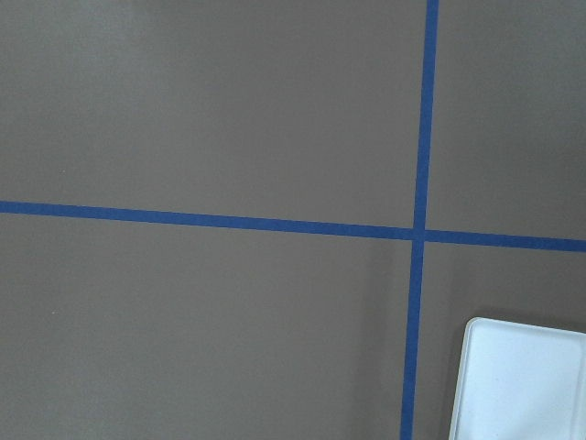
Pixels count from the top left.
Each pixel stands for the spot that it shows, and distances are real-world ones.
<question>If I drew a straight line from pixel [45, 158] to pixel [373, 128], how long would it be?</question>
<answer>about 29 centimeters</answer>
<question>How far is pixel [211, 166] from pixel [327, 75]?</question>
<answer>about 13 centimeters</answer>
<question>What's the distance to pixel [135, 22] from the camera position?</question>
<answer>about 37 centimeters</answer>
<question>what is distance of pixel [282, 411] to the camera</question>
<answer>about 36 centimeters</answer>
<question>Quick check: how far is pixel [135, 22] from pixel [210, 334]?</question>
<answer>about 28 centimeters</answer>
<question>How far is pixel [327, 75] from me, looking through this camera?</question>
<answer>about 36 centimeters</answer>
